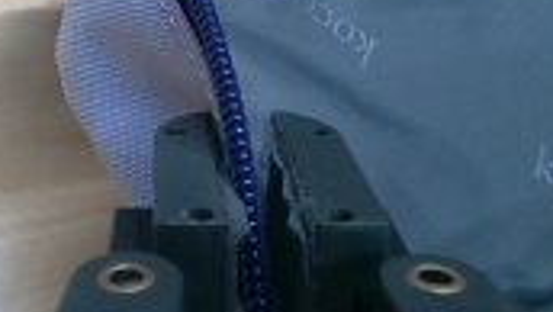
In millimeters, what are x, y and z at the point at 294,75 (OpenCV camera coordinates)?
(3, -15, 131)

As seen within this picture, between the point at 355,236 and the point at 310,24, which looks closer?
the point at 355,236

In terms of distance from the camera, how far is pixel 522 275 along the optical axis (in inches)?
4.62

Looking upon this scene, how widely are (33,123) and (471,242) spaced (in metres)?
0.143

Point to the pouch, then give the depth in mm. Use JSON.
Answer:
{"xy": [509, 72], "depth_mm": 151}

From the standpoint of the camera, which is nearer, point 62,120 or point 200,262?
point 200,262

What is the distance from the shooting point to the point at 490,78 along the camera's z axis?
0.148 m

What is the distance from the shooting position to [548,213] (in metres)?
0.130

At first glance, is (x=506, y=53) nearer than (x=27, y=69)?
Yes

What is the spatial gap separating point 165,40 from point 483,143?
67mm

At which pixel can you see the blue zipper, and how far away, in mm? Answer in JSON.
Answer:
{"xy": [245, 197], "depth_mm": 89}

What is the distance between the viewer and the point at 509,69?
0.152 m

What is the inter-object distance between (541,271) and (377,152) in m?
0.033

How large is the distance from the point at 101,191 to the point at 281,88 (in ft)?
0.327

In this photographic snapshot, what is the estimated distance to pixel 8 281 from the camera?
181mm

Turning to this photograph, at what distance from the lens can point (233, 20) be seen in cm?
13.5

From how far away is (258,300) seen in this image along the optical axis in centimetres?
8.7

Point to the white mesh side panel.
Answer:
(117, 78)

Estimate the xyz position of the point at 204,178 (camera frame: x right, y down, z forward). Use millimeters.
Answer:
(-9, 3, 85)

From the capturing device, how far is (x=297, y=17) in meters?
0.140
